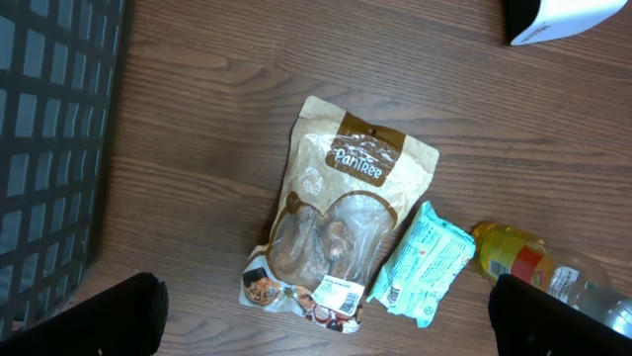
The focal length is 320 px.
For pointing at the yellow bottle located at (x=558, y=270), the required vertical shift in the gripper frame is down.
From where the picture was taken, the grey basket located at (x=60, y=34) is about 20.4 cm away.
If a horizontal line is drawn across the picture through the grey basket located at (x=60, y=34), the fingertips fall below it.
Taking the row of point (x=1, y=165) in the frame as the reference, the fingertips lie below it.
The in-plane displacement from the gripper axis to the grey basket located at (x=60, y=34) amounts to 16.4 cm to the left and 6.6 cm up.
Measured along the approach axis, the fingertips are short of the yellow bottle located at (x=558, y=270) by 12.2 cm.
